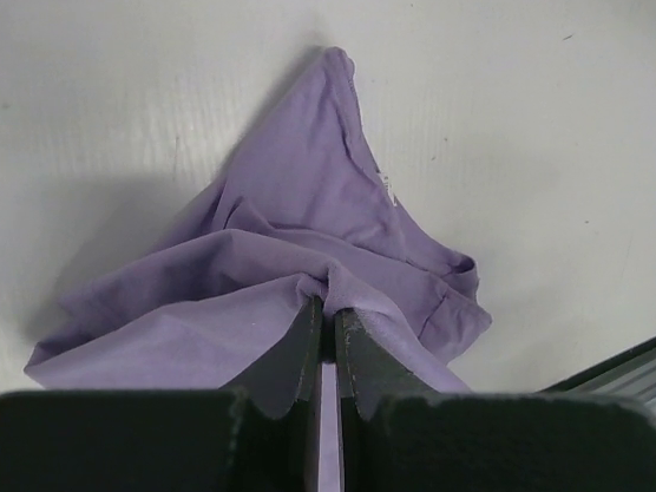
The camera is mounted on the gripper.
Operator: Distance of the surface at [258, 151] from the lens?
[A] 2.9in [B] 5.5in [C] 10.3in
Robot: C
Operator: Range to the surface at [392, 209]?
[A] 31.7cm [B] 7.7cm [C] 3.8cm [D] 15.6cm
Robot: A
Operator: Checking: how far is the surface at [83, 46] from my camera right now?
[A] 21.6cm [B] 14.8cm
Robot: A
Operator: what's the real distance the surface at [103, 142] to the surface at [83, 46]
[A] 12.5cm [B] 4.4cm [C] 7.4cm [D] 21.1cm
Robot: B
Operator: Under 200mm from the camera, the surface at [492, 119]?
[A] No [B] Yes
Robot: A
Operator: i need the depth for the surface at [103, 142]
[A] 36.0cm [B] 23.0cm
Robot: B
